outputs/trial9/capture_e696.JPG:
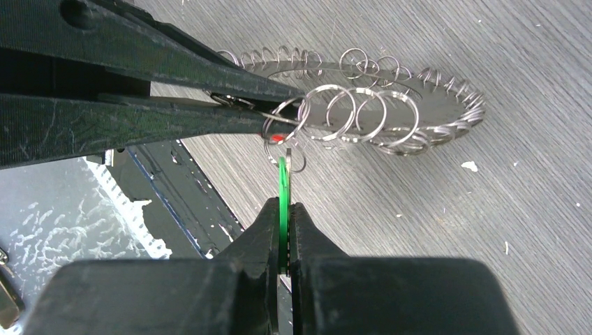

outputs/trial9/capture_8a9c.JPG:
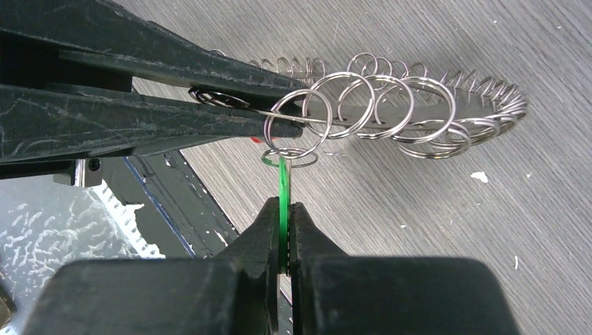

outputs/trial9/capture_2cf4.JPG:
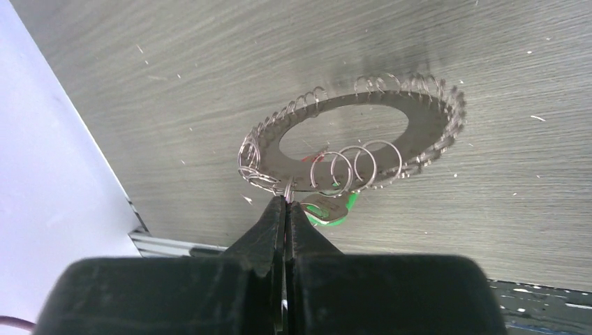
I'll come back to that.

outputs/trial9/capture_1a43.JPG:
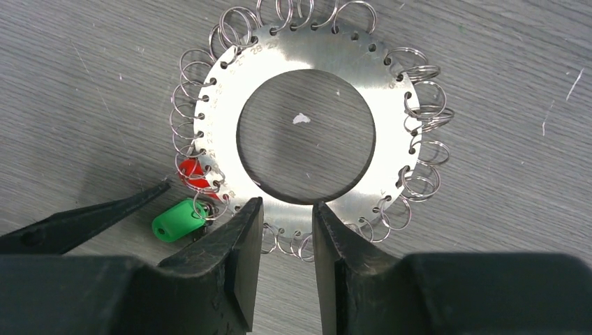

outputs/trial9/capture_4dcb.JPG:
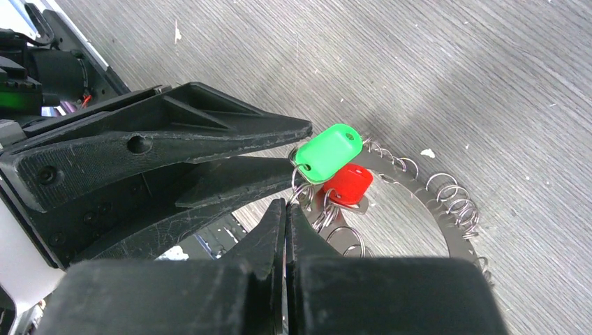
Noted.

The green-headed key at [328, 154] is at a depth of 16.0 centimeters.
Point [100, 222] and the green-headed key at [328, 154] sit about 11.5 centimeters from each other.
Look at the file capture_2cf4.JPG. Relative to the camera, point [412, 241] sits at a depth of 34.0 centimeters.
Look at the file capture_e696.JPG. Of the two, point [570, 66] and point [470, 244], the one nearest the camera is point [570, 66].
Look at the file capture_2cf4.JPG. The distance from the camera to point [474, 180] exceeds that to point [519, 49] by 6.0 centimeters.
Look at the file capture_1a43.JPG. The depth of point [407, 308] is 3.7 centimeters.
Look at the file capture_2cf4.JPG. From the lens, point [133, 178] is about 56.1 centimeters away.
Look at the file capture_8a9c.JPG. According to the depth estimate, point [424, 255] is 22.7 centimeters from the camera.
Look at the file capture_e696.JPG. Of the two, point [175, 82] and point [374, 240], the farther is point [374, 240].
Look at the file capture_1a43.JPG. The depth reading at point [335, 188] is 20.2 centimeters.
